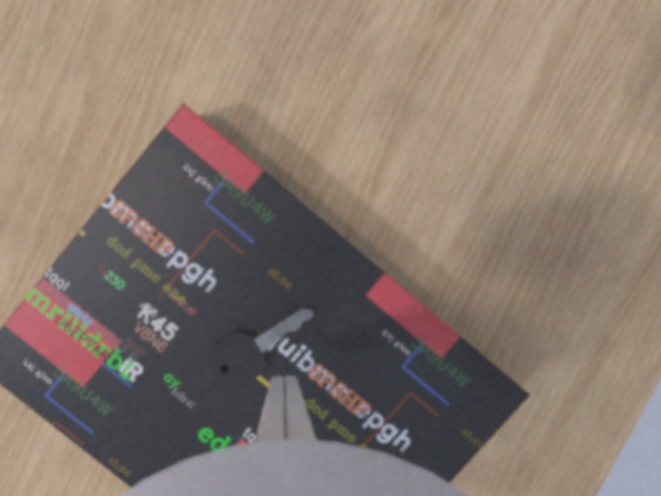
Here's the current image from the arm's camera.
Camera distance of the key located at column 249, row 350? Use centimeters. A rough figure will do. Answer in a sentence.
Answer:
The picture puts the key located at column 249, row 350 at a depth of 16cm.
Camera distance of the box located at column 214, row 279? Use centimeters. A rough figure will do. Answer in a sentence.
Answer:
The picture puts the box located at column 214, row 279 at a depth of 15cm.
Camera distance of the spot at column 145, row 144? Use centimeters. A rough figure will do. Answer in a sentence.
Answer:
The picture puts the spot at column 145, row 144 at a depth of 16cm.
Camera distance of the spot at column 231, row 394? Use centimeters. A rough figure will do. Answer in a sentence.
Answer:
The picture puts the spot at column 231, row 394 at a depth of 16cm.
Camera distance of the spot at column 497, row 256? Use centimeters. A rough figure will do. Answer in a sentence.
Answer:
The picture puts the spot at column 497, row 256 at a depth of 20cm.
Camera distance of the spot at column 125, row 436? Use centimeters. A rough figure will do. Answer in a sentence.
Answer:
The picture puts the spot at column 125, row 436 at a depth of 16cm.
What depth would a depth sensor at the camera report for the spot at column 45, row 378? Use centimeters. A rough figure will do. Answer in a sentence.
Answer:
The spot at column 45, row 378 lies at roughly 15cm from the camera.
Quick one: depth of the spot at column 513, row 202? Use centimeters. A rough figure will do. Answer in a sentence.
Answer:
From where the picture was taken, the spot at column 513, row 202 is about 19cm away.
